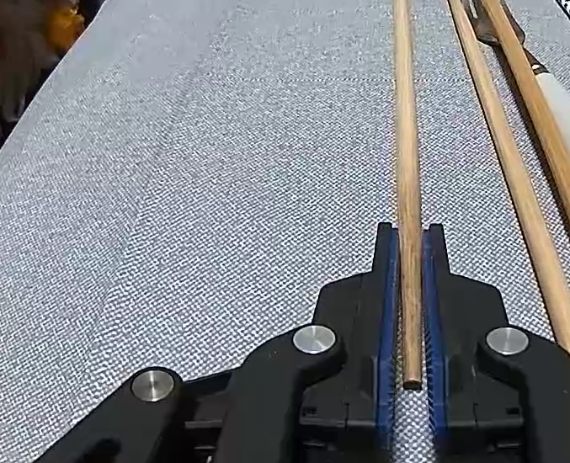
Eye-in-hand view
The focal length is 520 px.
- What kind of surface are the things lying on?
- A grey woven fabric surface
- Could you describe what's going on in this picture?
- A black gripper with blue-lined fingers is positioned around the end of a thin wooden stick on a grey woven surface. More wooden sticks and a metal fork lie off to the right. Something dark with an orange patch is in the top left corner.
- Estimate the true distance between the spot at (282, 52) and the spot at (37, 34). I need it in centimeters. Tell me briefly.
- They're about 77 cm apart.
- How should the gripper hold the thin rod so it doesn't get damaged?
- Gently, without squeezing too hard
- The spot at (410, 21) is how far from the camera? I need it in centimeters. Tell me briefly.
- 21 cm or so.
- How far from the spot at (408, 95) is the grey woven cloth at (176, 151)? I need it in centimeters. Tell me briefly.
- Around 8 cm, point to point.
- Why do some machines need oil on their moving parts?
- Oil reduces friction, so the parts move smoothly and wear out more slowly.
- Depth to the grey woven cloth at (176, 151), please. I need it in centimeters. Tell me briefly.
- Maybe 17 cm.
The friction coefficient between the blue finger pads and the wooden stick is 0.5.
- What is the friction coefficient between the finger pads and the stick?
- 0.5
